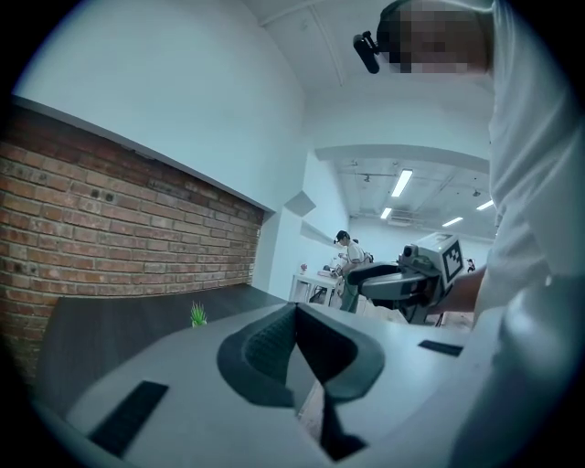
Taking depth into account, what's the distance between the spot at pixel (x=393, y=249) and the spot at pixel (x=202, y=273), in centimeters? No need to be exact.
592 cm
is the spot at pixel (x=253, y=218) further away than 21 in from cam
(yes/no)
yes
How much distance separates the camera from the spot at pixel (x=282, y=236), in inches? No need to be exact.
48 in
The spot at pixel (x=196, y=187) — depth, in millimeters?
685 mm
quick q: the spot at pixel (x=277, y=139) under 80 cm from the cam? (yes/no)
no
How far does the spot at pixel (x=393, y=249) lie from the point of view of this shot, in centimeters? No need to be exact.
464 cm
